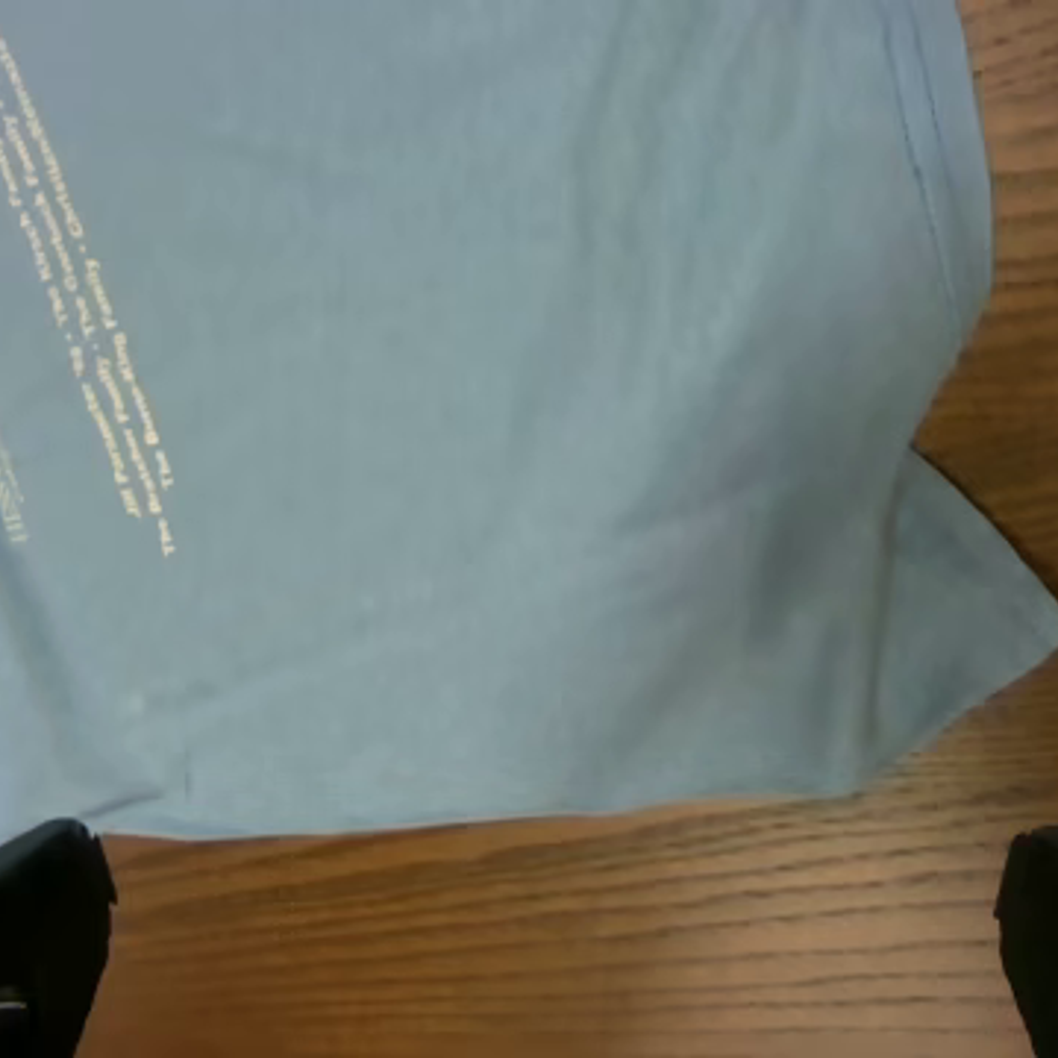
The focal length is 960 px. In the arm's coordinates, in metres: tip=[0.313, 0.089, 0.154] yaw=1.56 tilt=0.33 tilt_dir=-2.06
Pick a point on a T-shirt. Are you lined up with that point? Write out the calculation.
T-shirt: at (283, 371)
Spot straight below the gripper: (743, 495)
Gap right in the picture: about -0.134 m
Gap up in the picture: about 0.026 m
Picture right, in the arm's axes = (cos(yaw), sin(yaw)) = (cos(1.56), sin(1.56)) = (0.011, 1.000)
Picture up, in the arm's axes = (-sin(yaw), cos(yaw)) = (-1.000, 0.011)
Move = gap right * picture right + gap up * picture up = -0.134 * (0.011, 1.000) + 0.026 * (-1.000, 0.011) = (-0.027, -0.134) m
New position = tip + move = (0.313, 0.089) + (-0.027, -0.134) = (0.286, -0.045) m
Distance to move = sqrt((-0.027)^2 + (-0.134)^2) = 0.137 m
Lined up (within 0.02 m)? 0.137 >= 0.02, so no
